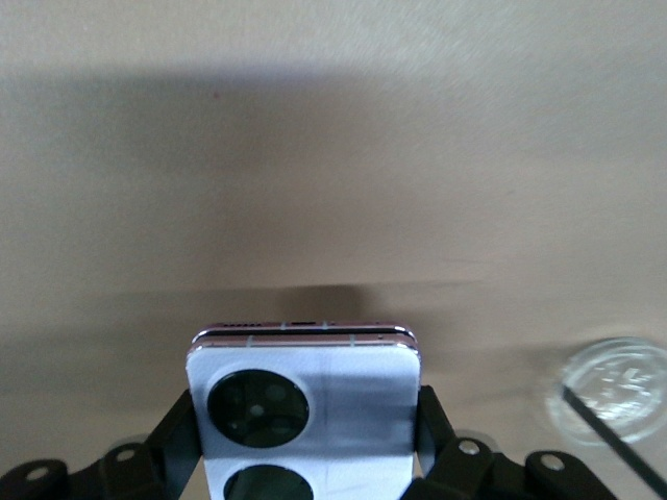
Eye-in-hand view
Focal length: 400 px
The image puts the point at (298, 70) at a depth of 14.0 cm.
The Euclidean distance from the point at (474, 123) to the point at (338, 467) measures 13.3 cm.
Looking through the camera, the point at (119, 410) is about 19.5 cm away.
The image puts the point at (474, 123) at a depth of 14.9 cm.
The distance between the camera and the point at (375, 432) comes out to 13.5 cm.
